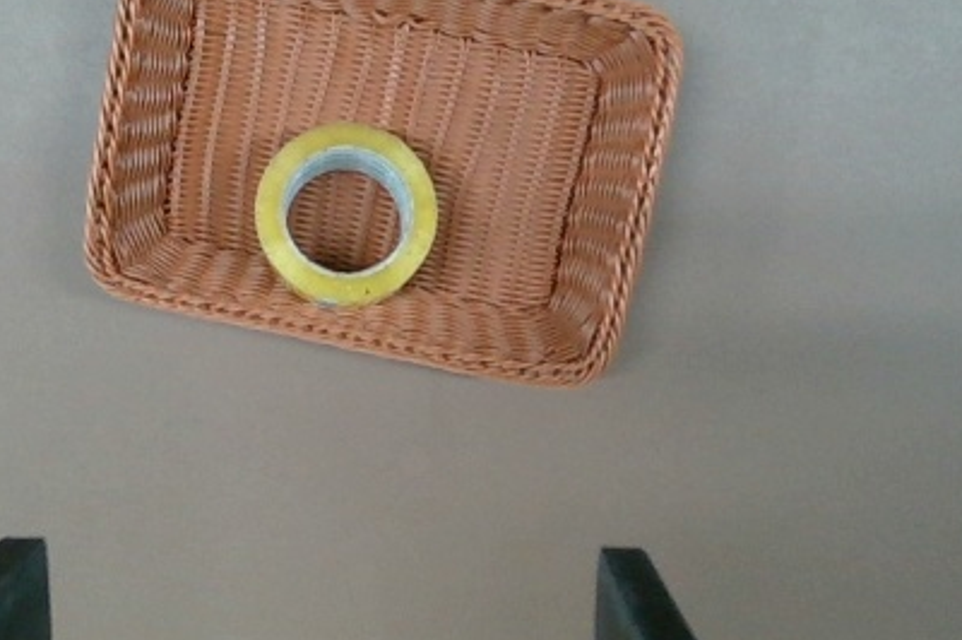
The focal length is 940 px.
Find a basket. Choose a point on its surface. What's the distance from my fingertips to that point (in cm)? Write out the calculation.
Where the fingertips would meet: pixel (323, 598), depth ≈ 16.4 cm
Basket: pixel (376, 345), depth ≈ 53.8 cm
Ahead = object depth − fingertip depth = 53.8 − 16.4 = 37.4 cm
Right of the fingertips ≈ 0.7 cm
Down from the fingertips ≈ -0.5 cm
Distance = √(ahead² + right² + down²) = √(37.4² + 0.7² + (-0.5)²) = 37.4 cm
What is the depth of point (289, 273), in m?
0.529
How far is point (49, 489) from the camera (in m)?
0.602
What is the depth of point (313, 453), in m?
0.600
